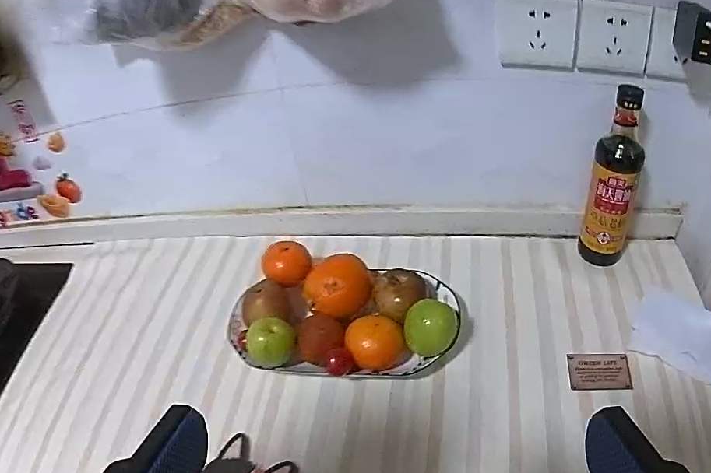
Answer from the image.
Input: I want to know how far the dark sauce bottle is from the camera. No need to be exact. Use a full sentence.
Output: The dark sauce bottle sits 51 centimetres from the camera.
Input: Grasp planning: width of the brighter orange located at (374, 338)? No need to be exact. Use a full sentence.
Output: The width of the brighter orange located at (374, 338) is 6 centimetres.
